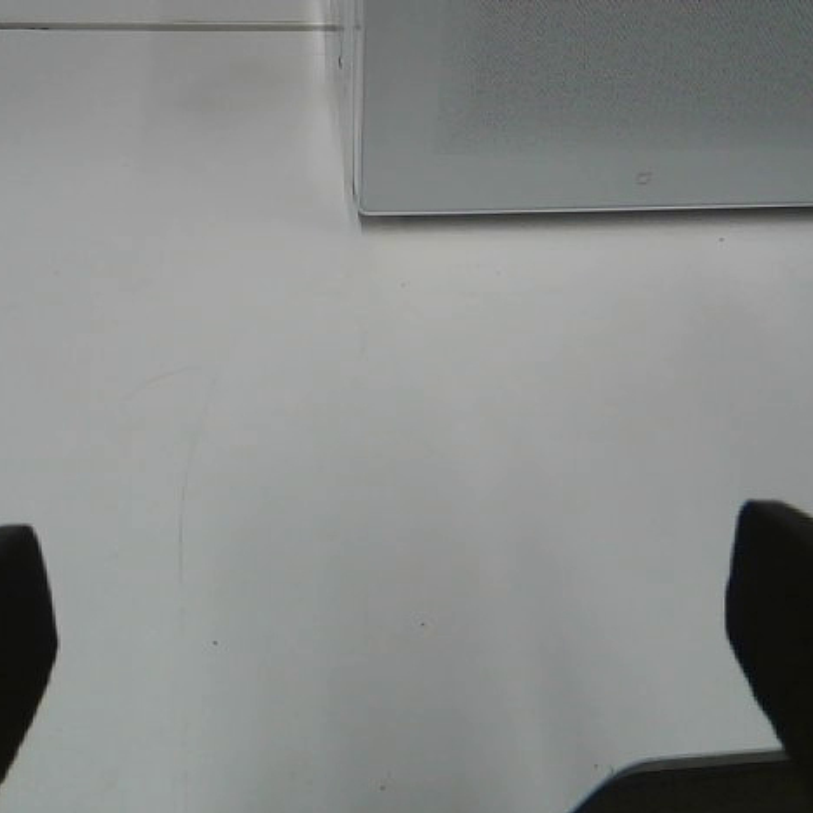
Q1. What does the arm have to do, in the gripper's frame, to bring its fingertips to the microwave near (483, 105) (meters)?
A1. right by 0.057 m, up by 0.045 m, forward by 0.405 m

